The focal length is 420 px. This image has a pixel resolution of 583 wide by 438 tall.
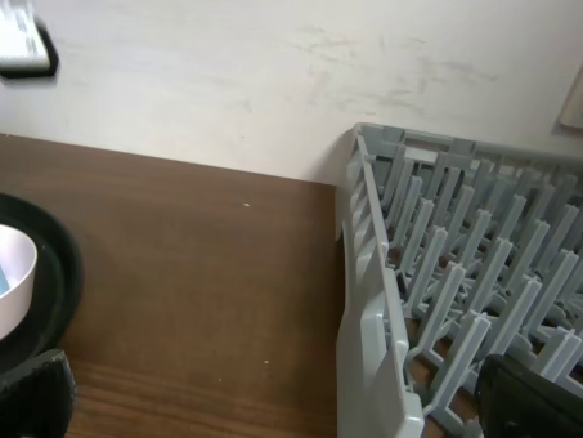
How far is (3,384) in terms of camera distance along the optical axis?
0.07m

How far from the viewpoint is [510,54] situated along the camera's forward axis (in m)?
0.53

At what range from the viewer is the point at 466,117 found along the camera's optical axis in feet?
1.87

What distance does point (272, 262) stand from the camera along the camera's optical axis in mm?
431

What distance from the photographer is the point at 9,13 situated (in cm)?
29.4

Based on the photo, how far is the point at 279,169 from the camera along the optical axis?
2.027ft

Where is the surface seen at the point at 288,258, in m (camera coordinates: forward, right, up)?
(0.443, -0.003, -0.042)

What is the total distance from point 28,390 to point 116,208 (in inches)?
17.04

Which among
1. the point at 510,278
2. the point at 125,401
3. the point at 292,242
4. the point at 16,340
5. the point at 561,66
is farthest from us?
the point at 561,66

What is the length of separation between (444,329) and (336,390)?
110 millimetres

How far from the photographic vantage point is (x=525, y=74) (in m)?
0.54

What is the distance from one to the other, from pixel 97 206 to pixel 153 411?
0.924 feet

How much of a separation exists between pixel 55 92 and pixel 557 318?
668mm

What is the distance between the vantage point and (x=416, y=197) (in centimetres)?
51.5

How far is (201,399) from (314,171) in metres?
0.40

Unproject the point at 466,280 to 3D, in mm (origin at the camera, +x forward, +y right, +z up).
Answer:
(411, 168, -59)

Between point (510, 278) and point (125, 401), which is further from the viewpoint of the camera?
point (510, 278)

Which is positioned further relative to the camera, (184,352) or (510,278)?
(510,278)

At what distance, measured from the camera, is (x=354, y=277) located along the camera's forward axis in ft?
1.09

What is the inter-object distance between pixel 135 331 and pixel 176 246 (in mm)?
124

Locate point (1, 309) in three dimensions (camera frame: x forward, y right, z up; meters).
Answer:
(0.271, -0.197, -0.062)

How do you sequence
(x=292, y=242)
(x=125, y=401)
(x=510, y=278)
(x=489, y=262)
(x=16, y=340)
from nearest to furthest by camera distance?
1. (x=125, y=401)
2. (x=16, y=340)
3. (x=489, y=262)
4. (x=510, y=278)
5. (x=292, y=242)

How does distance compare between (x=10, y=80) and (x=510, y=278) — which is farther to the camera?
(x=510, y=278)
